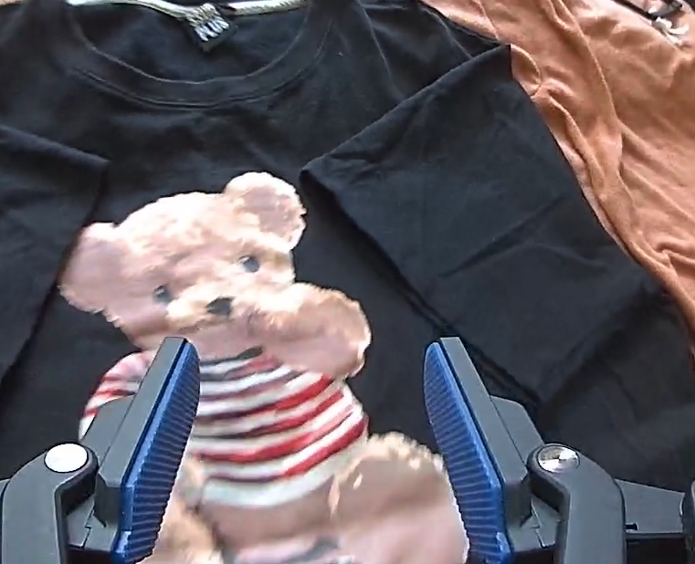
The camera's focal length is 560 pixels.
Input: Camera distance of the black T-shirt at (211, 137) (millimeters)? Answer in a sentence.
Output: Along the camera's viewing axis, the black T-shirt at (211, 137) is 311 mm out.
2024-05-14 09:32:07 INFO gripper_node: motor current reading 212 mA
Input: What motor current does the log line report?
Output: The log line reports a motor current of 212 mA.
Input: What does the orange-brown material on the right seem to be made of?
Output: Soft, wrinkled fabric
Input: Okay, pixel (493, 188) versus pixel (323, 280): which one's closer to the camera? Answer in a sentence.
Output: Between pixel (493, 188) and pixel (323, 280), the one closer to the camera is pixel (323, 280).
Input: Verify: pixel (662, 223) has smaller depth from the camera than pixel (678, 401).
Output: No.
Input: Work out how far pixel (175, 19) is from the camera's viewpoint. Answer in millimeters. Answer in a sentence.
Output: In camera coordinates, pixel (175, 19) has a depth of 326 mm.
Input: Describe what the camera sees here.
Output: A black T-shirt printed with a picture of a teddy bear is laid out face up, with its sleeves folded inward. Orange-brown fabric shows at the right and along the top. Two gripper fingers with ridged blue pads reach in from the bottom of the view.
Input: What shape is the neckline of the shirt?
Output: Round, like a crew neck
